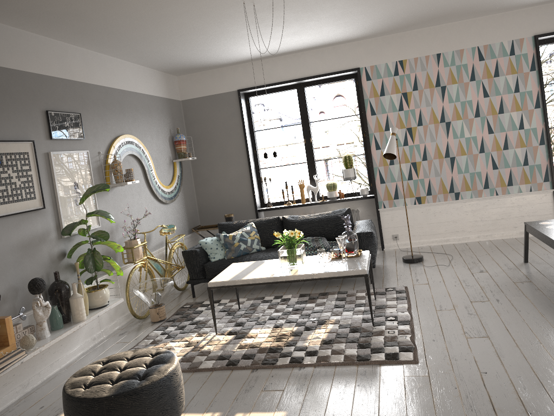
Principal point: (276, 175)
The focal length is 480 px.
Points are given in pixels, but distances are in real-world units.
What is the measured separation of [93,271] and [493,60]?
5.54m

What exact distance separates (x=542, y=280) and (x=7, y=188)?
4.88 metres

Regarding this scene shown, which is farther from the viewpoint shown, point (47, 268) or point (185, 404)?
point (47, 268)

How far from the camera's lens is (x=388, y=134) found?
6.77 m

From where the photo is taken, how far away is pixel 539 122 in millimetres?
6326

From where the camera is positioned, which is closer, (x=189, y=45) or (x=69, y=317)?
(x=69, y=317)

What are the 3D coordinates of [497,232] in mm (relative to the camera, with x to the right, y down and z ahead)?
(3010, 783, 6536)

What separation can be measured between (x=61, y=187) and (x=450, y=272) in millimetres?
4140

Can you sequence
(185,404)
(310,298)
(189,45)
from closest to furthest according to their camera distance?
(185,404) → (310,298) → (189,45)

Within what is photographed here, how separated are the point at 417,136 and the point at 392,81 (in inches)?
33.4

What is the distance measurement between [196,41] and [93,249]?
102 inches

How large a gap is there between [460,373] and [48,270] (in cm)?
341

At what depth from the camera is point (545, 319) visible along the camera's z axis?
3.72m

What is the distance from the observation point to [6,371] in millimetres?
3275

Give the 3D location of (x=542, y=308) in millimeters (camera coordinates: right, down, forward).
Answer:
(2188, 1097, 3947)

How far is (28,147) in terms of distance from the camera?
414 centimetres

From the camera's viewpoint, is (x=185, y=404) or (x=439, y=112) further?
(x=439, y=112)

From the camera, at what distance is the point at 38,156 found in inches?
168

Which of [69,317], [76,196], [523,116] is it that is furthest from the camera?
[523,116]

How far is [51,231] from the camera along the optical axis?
4.30 m

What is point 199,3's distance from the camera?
427 cm

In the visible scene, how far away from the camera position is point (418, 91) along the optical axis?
21.8 feet

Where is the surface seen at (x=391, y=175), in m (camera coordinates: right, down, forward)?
(1.63, 0.01, 6.80)
